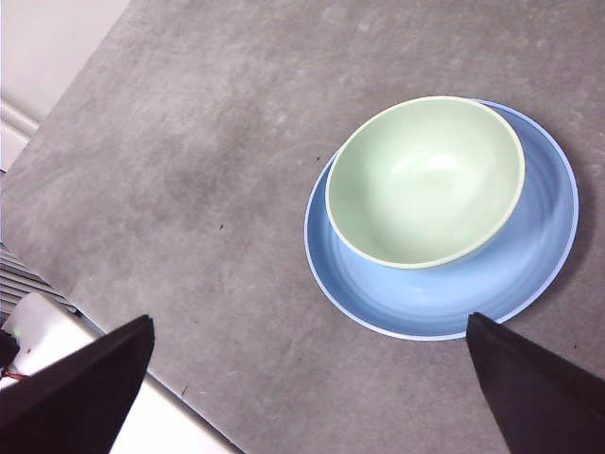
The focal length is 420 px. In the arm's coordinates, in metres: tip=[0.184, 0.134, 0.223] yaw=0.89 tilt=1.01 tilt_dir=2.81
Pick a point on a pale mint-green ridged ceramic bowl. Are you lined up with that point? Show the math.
Pale mint-green ridged ceramic bowl: at (425, 181)
Where the gripper would land if lowered vertically: (458, 417)
Offset right in the picture ≈ 0.007 m (as if seen from straight overhead; perspective puts the point's pixel left of the landing spot)
Offset up in the picture ≈ 0.182 m
Picture right, in the arm's axes = (cos(yaw), sin(yaw)) = (cos(0.89), sin(0.89)) = (0.629, 0.777)
Picture up, in the arm's axes = (-sin(yaw), cos(yaw)) = (-0.777, 0.629)
Move = offset right * picture right + offset up * picture up = 0.007 * (0.629, 0.777) + 0.182 * (-0.777, 0.629) = (-0.137, 0.120) m
Target = tip + move = (0.184, 0.134) + (-0.137, 0.120) = (0.047, 0.254) m
Distance to move = sqrt((-0.137)^2 + 0.120^2) = 0.182 m
Lined up (within 0.02 m)? 0.182 >= 0.02, so no
